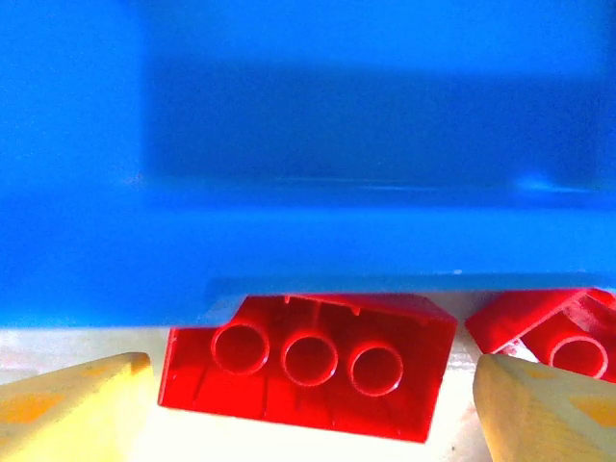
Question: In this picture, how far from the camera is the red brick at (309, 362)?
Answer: 0.089 m.

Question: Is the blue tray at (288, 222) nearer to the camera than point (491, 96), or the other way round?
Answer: The blue tray at (288, 222).

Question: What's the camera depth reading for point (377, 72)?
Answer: 0.100 m.

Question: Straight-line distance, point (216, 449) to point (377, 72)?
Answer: 0.116 m.

